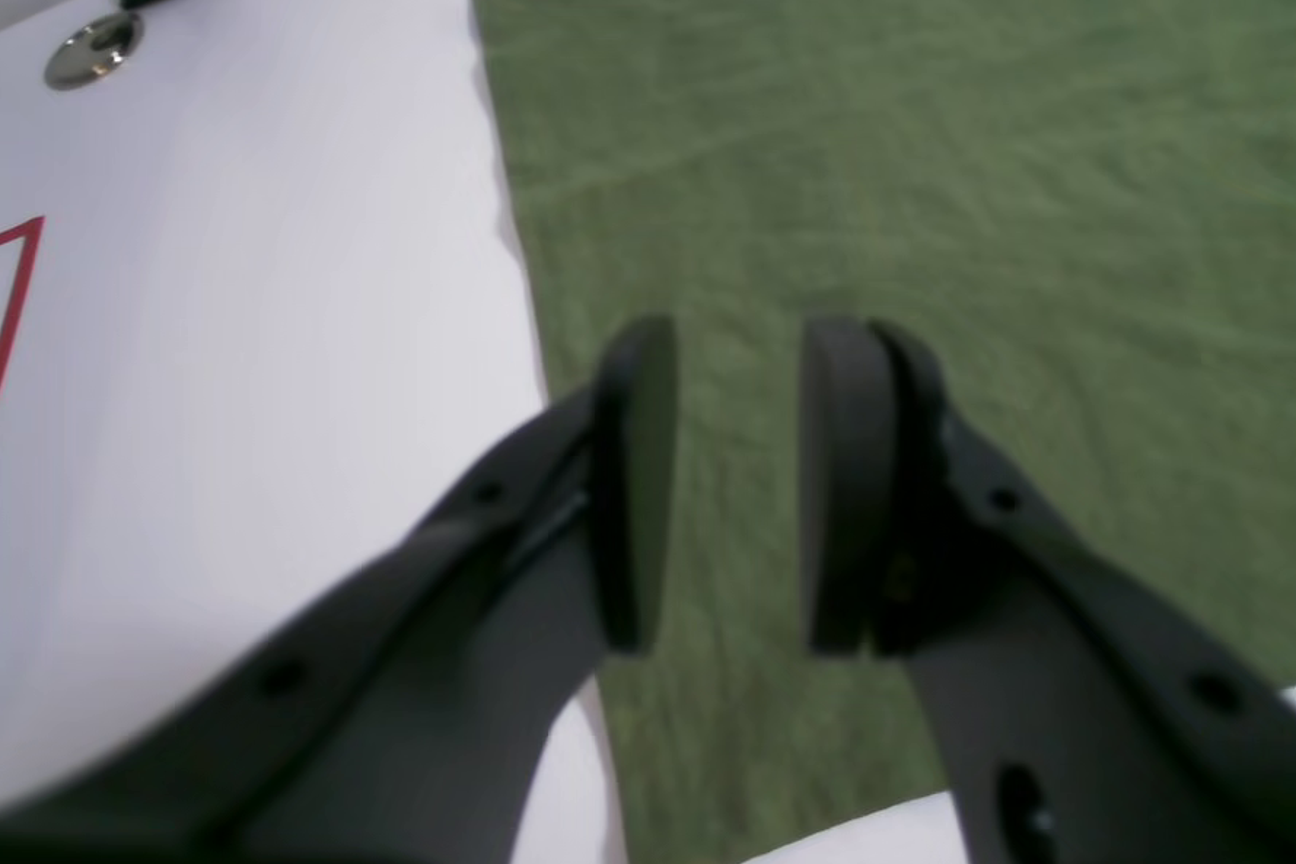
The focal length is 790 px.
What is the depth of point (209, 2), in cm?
47.8
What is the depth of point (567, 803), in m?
0.231
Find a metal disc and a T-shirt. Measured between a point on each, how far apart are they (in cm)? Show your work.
Metal disc: at (92, 51), depth: about 48.0 cm
T-shirt: at (1113, 187), depth: about 27.9 cm
Difference in the image plane: about 55.3 cm
Depth difference = 48.0 - 27.9 = 20.1 cm
Distance = sqrt(difference in the image plane^2 + depth difference^2) = sqrt(55.3^2 + 20.1^2) = 58.8 cm
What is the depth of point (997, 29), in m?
0.322
